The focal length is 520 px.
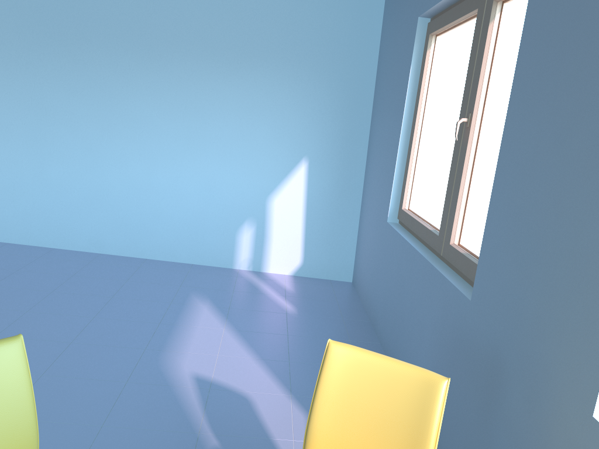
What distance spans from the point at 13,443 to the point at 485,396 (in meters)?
1.39

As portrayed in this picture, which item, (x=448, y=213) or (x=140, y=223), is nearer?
(x=448, y=213)

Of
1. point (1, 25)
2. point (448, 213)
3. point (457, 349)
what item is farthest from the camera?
point (1, 25)

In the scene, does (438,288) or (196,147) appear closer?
(438,288)

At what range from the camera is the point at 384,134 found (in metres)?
3.74

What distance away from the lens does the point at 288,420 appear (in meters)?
2.28

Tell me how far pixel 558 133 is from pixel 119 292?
2965mm

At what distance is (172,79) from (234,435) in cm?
300

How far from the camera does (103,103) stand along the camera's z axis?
4.17 metres

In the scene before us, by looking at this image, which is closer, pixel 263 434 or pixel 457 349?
pixel 457 349

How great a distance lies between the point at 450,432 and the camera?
1.99m

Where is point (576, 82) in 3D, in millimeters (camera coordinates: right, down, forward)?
(741, -379, 1387)

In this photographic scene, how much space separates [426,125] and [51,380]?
8.09 feet

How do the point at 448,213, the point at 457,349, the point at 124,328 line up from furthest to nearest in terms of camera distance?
the point at 124,328 → the point at 448,213 → the point at 457,349

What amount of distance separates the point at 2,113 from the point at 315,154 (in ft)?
8.32

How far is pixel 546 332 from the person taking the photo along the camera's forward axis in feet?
4.62

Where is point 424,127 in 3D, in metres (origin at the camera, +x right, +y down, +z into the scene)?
(0.76, -0.59, 3.14)

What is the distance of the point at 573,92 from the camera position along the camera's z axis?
4.58 feet

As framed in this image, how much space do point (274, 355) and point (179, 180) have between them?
1.94 meters

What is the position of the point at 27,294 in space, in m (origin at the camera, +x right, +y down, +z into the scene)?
(-1.74, 0.45, 3.32)

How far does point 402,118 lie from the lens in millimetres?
3240

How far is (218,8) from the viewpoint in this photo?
417 centimetres

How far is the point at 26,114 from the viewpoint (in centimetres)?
415
